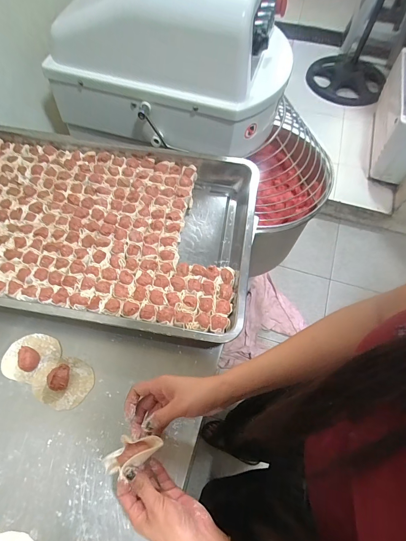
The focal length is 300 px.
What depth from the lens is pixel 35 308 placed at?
44.1 centimetres

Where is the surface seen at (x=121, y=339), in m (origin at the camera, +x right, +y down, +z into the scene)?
(-0.138, 0.121, 0.477)

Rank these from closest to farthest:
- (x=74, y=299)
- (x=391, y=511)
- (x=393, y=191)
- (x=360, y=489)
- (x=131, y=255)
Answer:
(x=391, y=511), (x=360, y=489), (x=74, y=299), (x=131, y=255), (x=393, y=191)

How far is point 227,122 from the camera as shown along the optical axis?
0.71 m

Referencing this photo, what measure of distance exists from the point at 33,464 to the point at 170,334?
265 mm

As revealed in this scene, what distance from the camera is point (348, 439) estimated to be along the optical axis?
0.20 metres

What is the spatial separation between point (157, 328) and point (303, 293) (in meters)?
1.19

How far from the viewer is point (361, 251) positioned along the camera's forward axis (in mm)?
1660

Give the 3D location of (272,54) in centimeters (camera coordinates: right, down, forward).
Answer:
(14.2, -45.1, 75.9)

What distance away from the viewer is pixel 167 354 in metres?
0.47

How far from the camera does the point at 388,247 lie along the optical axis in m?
1.68

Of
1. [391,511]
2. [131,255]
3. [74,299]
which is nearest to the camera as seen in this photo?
[391,511]

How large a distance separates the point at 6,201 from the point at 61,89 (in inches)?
13.09

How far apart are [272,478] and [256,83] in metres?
1.20

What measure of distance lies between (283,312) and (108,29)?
45.41 inches

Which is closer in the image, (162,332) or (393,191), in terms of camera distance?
(162,332)

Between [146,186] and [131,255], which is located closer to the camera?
[131,255]

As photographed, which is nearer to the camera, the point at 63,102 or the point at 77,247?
the point at 77,247

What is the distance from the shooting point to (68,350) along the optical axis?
18.08 inches

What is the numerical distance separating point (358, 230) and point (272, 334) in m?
0.78

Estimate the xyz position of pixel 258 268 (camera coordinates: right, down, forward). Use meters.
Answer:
(0.188, 0.013, 1.106)

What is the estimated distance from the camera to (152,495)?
0.980ft

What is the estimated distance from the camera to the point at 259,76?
77.2cm
